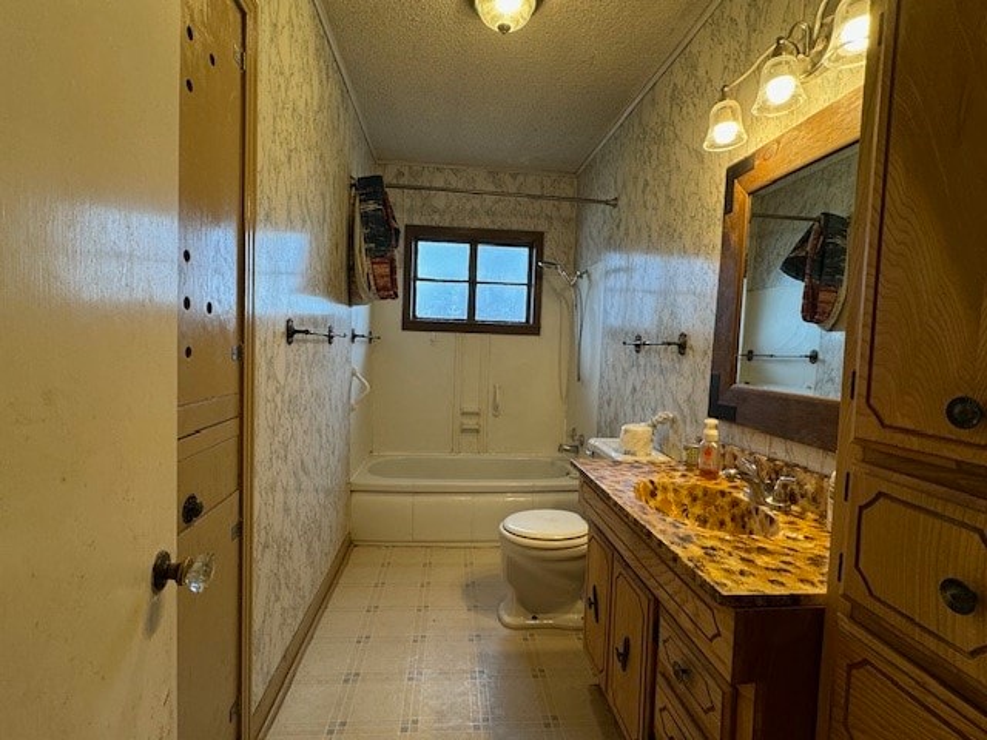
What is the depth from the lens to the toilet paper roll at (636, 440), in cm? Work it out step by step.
Edge pixels: (637, 423), (637, 458)
Actual span across the line of sight ≈ 14.1 cm
Apparent span = 458 − 423 = 35 px
Focal length ≈ 500 px
Distance = focal length × actual span / apparent span = 500 × 14.1 / 35 = 201.4 cm
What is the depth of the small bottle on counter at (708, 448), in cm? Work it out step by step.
Edge pixels: (709, 418), (709, 478)
Actual span across the line of sight ≈ 20.1 cm
Apparent span = 478 − 418 = 60 px
Distance = focal length × actual span / apparent span = 500 × 20.1 / 60 = 167.5 cm
